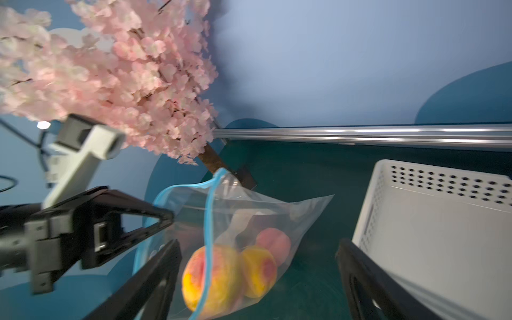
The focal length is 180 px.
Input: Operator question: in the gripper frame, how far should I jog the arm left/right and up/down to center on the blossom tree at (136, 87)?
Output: The in-plane displacement from the gripper axis to the blossom tree at (136, 87) amounts to 26.0 centimeters left and 3.0 centimeters up.
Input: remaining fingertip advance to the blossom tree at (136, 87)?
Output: Something like 33.4 centimeters.
